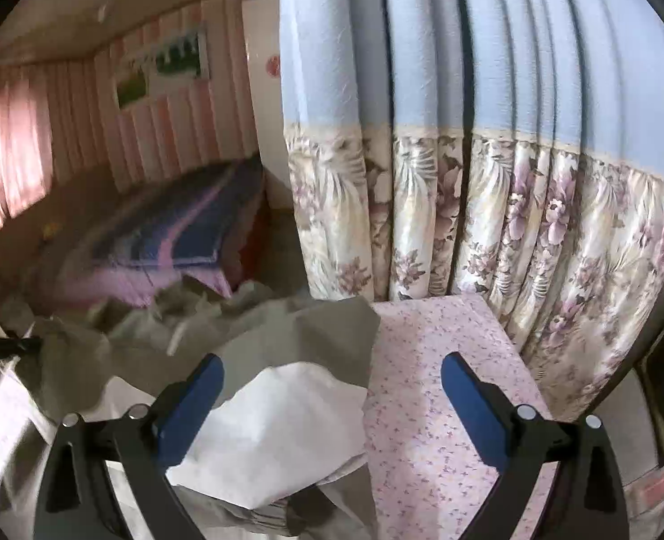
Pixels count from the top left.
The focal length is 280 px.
Input: How much distance separates the camera from pixel (184, 154) (cm)? A rough figure will do. Spell it out.
Output: two hundred fifty-eight centimetres
Input: which of pixel (322, 121) and pixel (305, 492) does the camera see from farther away
Output: pixel (322, 121)
Input: From pixel (180, 172), how far is pixel (467, 350) (cm)? A rough figure will do. Spell it out.
Output: three hundred twenty-six centimetres
